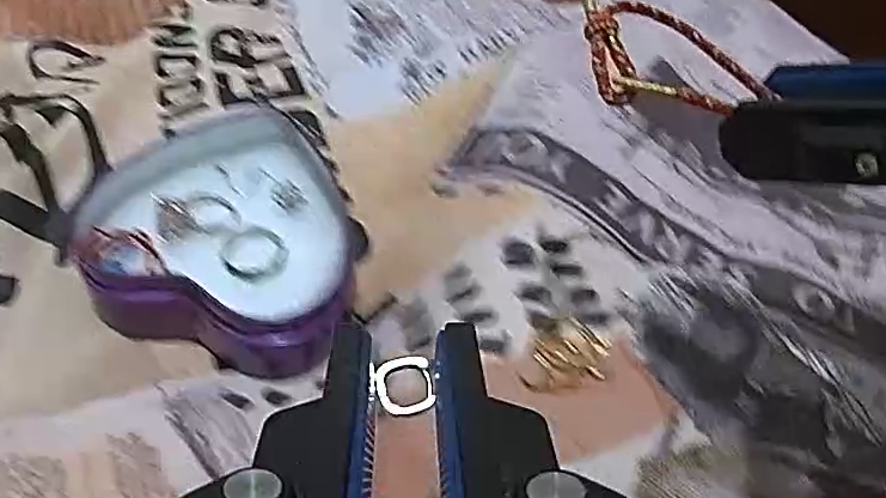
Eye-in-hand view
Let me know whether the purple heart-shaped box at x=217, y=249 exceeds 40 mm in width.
yes
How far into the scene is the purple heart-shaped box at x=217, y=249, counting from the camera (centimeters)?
Approximately 24.6 cm.
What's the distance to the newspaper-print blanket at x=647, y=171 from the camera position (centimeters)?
About 27.6 cm.
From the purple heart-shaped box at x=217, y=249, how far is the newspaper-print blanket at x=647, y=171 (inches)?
The distance is about 6.4 in.
